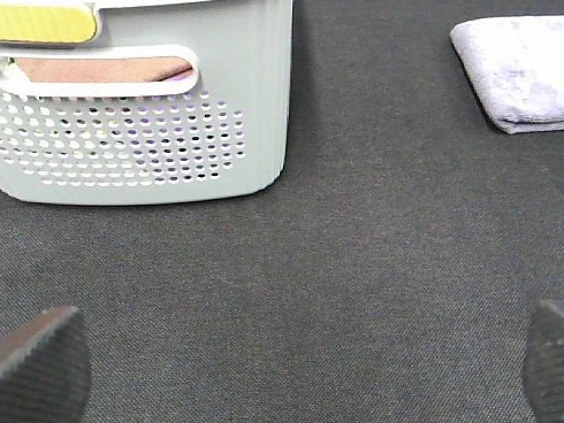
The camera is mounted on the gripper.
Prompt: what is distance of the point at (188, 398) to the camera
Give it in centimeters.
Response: 35.3 cm

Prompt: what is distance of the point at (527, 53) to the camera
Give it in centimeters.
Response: 51.9 cm

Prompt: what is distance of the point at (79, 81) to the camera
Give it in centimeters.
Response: 35.7 cm

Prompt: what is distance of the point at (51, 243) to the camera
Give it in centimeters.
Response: 42.4 cm

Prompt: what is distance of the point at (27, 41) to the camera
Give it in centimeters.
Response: 30.5 cm

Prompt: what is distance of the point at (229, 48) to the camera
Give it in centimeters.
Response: 32.5 cm

